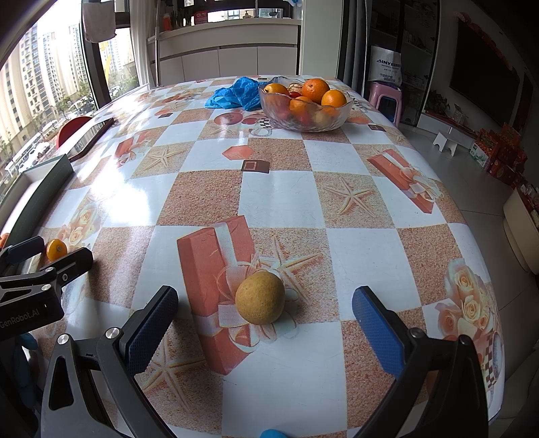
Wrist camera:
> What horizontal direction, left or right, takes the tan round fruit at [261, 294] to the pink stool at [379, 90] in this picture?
Right.
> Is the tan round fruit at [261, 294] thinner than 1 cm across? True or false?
False.
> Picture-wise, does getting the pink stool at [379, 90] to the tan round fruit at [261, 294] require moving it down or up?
Down.
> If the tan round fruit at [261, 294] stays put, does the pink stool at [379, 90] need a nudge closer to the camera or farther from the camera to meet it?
Closer.
